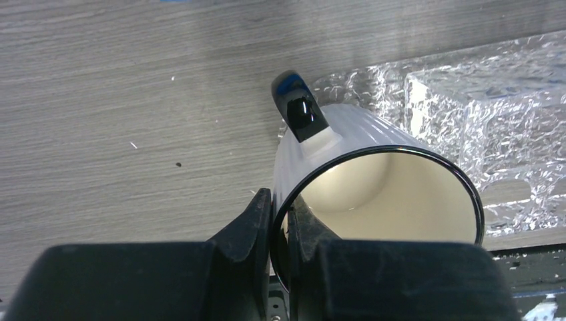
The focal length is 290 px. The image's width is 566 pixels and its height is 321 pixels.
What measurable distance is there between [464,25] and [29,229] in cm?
42.4

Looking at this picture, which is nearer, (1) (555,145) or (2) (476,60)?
(1) (555,145)

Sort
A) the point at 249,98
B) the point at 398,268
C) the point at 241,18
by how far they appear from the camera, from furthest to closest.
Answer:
the point at 249,98 > the point at 241,18 > the point at 398,268

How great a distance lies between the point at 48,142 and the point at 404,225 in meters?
0.285

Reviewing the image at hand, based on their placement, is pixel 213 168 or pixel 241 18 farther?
pixel 213 168

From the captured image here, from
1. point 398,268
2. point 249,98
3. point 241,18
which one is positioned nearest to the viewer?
point 398,268

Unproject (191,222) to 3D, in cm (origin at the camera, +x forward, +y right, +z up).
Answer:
(28.1, -8.9, -5.8)

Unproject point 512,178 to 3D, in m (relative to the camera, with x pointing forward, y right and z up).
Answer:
(0.163, 0.131, -0.009)

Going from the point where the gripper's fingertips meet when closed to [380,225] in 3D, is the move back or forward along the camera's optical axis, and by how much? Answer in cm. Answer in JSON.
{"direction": "forward", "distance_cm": 3.3}

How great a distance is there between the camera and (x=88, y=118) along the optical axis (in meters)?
0.234

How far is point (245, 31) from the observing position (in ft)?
0.677

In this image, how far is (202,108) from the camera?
231 mm

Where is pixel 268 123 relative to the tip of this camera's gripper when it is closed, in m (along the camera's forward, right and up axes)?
(0.087, -0.009, 0.050)

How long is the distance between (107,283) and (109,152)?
0.253 m

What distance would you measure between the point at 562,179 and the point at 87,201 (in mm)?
361

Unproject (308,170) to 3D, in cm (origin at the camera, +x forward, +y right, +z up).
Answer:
(10.8, 0.9, -0.3)

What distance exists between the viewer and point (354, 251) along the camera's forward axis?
34mm

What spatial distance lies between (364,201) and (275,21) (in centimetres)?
14.4

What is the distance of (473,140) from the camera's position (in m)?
0.151

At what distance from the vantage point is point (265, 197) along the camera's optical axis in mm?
129

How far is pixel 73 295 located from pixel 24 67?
0.878 feet

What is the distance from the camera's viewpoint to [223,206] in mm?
273

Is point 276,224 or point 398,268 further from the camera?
point 276,224

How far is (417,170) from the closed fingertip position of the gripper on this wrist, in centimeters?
7.7

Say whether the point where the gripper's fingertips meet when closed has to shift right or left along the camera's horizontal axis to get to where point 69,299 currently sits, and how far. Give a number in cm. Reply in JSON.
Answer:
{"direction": "left", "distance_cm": 2.0}

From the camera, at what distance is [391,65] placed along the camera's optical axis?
8.51 inches

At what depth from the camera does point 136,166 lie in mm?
254
